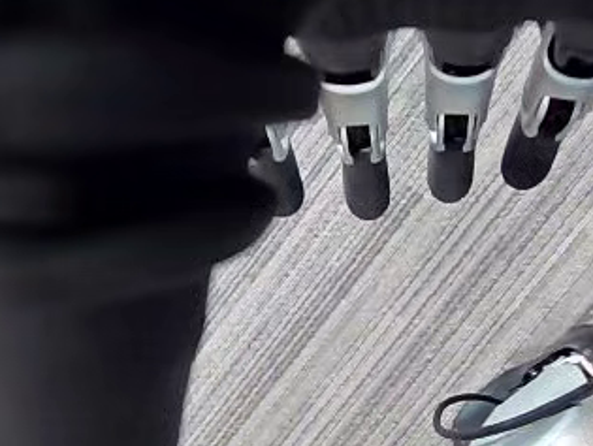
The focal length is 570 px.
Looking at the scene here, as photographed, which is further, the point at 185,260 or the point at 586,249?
the point at 586,249

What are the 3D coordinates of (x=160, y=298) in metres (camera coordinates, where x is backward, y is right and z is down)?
(-0.060, -0.013, 0.008)

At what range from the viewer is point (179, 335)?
65 millimetres

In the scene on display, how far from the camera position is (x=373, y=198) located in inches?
7.53

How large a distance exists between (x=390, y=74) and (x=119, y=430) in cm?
58.8

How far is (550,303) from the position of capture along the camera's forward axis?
19.44 inches

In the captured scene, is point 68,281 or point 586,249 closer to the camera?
point 68,281

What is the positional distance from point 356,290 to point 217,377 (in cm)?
17.9

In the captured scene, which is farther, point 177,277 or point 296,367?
point 296,367

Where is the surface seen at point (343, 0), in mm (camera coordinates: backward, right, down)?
(-68, 6, -25)

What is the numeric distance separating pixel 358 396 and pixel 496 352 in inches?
5.59

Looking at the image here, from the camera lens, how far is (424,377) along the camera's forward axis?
0.524 metres

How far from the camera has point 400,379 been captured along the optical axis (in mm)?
533

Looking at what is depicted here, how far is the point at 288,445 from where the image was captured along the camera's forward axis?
563mm

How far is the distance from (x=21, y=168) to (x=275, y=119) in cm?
2.6

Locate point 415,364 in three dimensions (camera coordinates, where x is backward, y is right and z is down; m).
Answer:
(-0.531, 0.114, 0.135)

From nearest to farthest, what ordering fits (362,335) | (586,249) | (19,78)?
1. (19,78)
2. (586,249)
3. (362,335)

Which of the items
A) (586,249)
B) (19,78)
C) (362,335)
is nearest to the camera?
(19,78)

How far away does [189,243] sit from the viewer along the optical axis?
0.191 feet

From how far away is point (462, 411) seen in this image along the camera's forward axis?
0.501 meters

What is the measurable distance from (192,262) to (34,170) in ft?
0.053

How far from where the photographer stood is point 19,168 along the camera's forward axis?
0.050m

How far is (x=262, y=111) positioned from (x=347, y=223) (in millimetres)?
534
